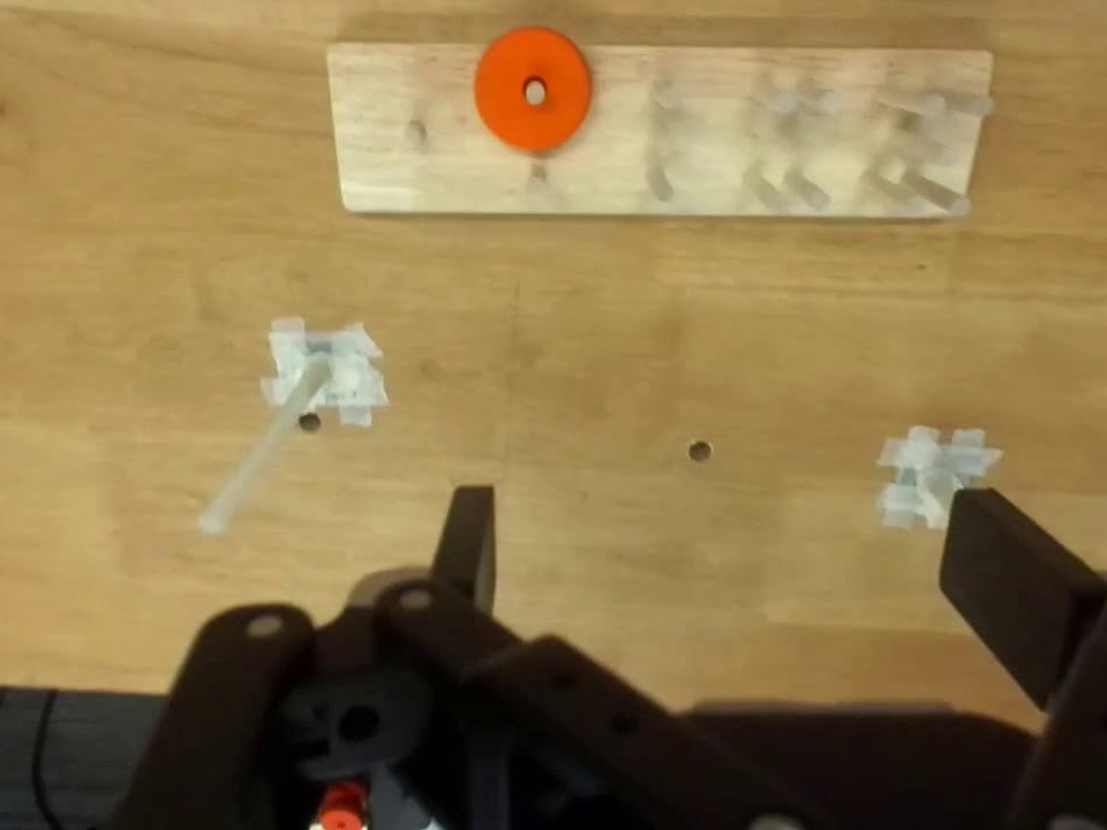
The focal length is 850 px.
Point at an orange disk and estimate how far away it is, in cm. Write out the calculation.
Position in the image: (504, 108)
Edge pixels: (479, 62), (586, 115)
Apparent span = √((586 − 479)² + (115 − 62)²) = 119 px
Physical span ≈ 3.7 cm
Depth = focal length × physical span / apparent span = 850 × 3.7 / 119 = 26.4 cm
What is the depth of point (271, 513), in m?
0.356
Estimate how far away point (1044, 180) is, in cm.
29.8
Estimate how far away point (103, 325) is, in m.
0.320
